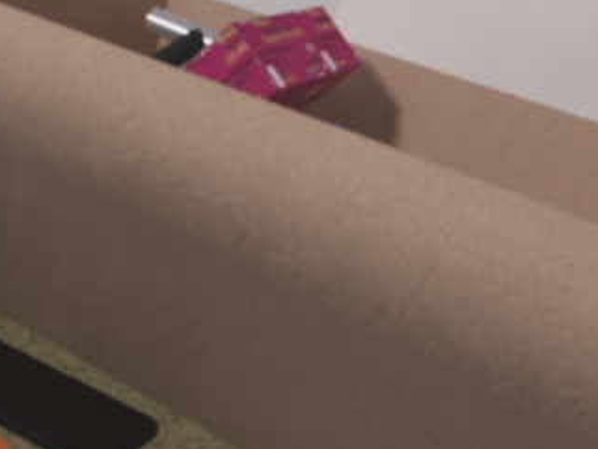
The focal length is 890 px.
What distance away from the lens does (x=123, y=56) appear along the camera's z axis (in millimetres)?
561

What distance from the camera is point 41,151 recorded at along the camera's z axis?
0.605 meters

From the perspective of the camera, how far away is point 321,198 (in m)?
0.517

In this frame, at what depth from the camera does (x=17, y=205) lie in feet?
2.049

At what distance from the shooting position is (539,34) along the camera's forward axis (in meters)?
1.289

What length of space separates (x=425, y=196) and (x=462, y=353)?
0.291 ft

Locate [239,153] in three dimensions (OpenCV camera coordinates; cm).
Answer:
(-3.6, -4.3, 53.6)

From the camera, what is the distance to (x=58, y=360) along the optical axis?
61.4cm

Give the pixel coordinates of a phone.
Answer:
(41, 405)

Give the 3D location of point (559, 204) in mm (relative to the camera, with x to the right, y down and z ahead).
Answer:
(243, -19, 848)

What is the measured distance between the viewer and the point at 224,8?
96.7 centimetres

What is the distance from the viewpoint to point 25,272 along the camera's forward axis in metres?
0.633
